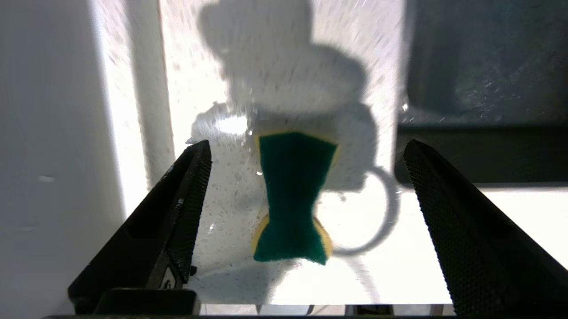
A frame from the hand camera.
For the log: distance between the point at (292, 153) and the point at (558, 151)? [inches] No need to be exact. Roughly 8 inches in a straight line.
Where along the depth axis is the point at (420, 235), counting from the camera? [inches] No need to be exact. I'd estimate 9 inches.
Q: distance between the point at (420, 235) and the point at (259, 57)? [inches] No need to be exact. roughly 7 inches
